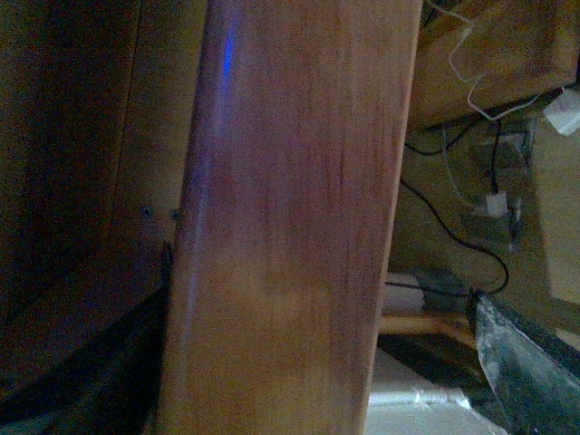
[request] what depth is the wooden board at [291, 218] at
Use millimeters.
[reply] Depth: 73 millimeters.
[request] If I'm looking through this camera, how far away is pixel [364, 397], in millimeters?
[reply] I'd estimate 80 millimeters.
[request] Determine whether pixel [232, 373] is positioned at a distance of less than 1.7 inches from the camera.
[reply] no
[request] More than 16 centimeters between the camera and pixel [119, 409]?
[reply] no
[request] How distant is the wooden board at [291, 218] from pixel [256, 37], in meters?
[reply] About 0.036 meters.
